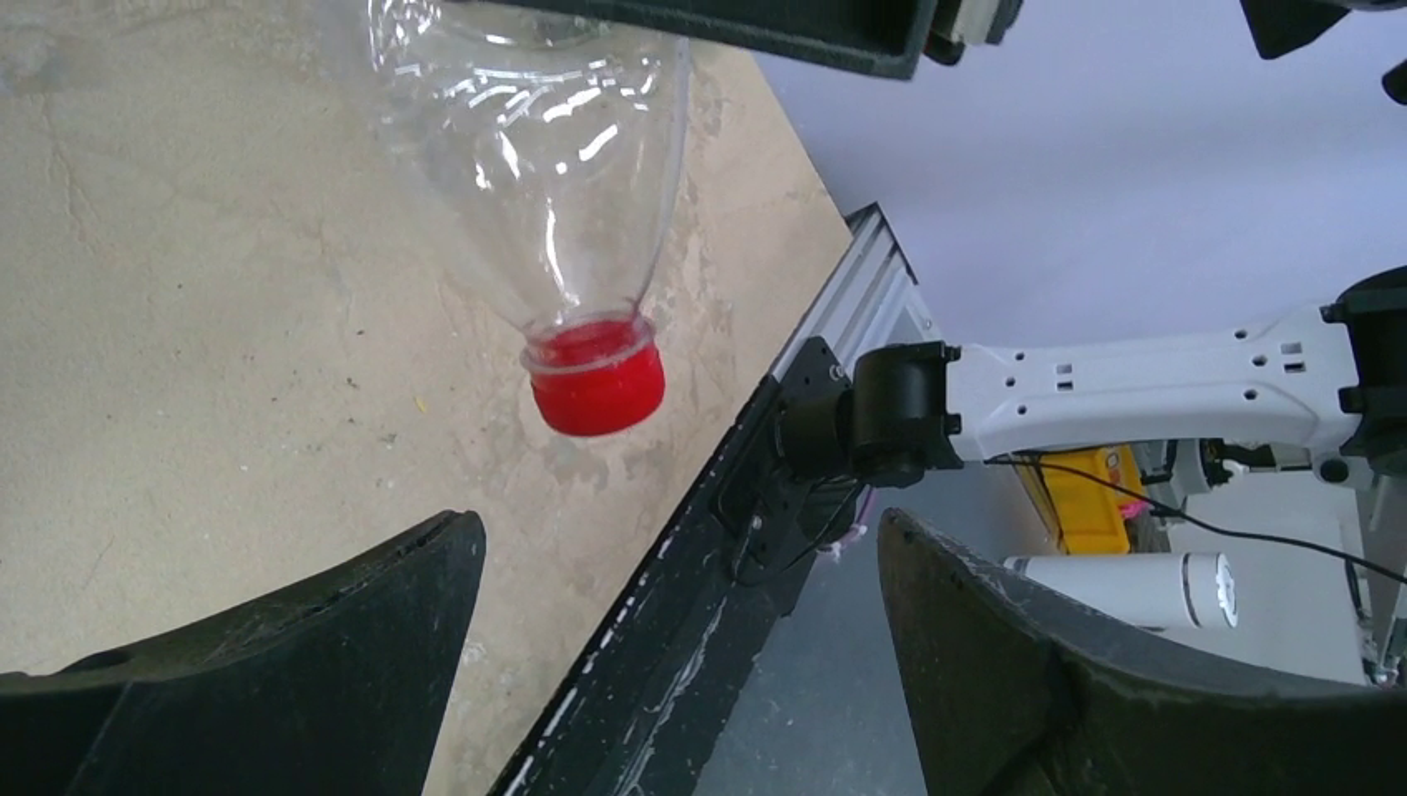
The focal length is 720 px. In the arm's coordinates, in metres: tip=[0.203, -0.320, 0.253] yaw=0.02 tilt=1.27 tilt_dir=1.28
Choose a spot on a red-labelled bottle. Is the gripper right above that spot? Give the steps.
Red-labelled bottle: pixel (525, 103)
Spot straight below the gripper: (306, 575)
Offset right in the picture ≈ -0.049 m (measured in the arm's xy plane; from this camera angle, the point appears right of the landing spot)
Offset up in the picture ≈ 0.070 m
Picture right, in the arm's axes = (cos(yaw), sin(yaw)) = (cos(0.02), sin(0.02)) = (1.000, 0.020)
Picture up, in the arm's axes = (-sin(yaw), cos(yaw)) = (-0.020, 1.000)
Move = offset right * picture right + offset up * picture up = -0.049 * (1.000, 0.020) + 0.070 * (-0.020, 1.000) = (-0.050, 0.069) m
Target = tip + move = (0.203, -0.320) + (-0.050, 0.069) = (0.153, -0.251) m
Distance to move = sqrt((-0.050)^2 + 0.069^2) = 0.085 m
Lined up (within 0.02 m)? 0.085 >= 0.02, so no
